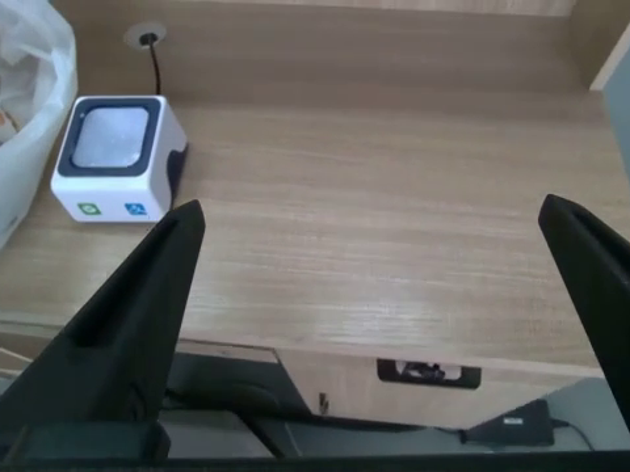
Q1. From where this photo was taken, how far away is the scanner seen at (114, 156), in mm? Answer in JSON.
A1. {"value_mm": 395}

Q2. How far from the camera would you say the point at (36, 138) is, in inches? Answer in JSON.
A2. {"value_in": 15.6}

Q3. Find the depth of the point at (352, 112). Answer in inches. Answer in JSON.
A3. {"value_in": 19.4}

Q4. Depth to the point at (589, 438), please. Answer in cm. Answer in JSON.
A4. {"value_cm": 91.4}

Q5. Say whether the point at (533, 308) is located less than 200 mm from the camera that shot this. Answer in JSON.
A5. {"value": false}

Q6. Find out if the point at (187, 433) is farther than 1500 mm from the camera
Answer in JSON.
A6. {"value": false}

